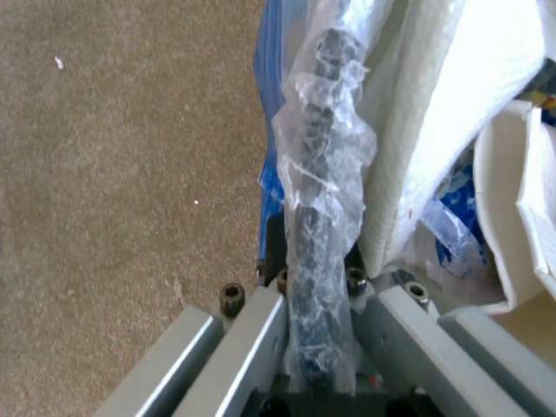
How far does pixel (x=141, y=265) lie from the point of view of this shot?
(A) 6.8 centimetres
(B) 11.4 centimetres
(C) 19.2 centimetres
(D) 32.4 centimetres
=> (D)
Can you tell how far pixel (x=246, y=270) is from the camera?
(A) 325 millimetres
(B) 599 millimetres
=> (A)
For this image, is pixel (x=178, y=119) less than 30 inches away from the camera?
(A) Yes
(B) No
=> (A)
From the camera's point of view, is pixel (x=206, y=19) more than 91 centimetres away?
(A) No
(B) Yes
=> (A)
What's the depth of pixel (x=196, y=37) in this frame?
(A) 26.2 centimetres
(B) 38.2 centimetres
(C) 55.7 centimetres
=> (B)
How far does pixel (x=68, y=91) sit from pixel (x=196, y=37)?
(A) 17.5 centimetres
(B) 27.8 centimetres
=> (A)
